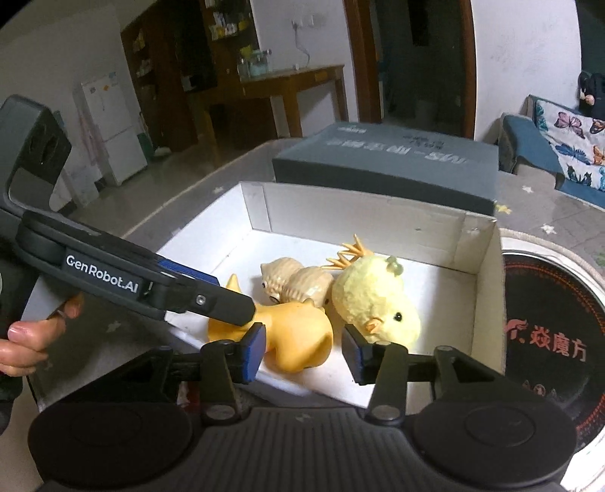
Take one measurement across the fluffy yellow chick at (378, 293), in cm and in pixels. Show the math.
Actual size: about 4.8 cm
Endpoints: (335, 308), (403, 285)
Apparent size = sqrt((403 - 335)^2 + (308 - 285)^2) = 72 px
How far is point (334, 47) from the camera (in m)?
1.549
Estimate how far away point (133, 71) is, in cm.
257.3
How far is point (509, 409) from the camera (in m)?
0.046
